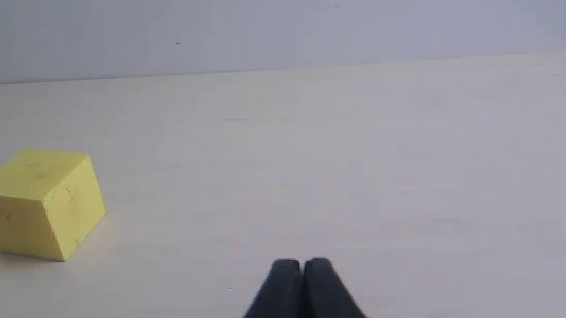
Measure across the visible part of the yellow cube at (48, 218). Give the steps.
Physical span ≈ 9.5 cm
Edges: (22, 151), (65, 259)
Span in pixels = √((65 − 22)² + (259 − 151)²) = 116 px
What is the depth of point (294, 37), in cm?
67.0
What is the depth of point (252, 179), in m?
0.474
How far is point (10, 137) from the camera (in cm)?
55.2
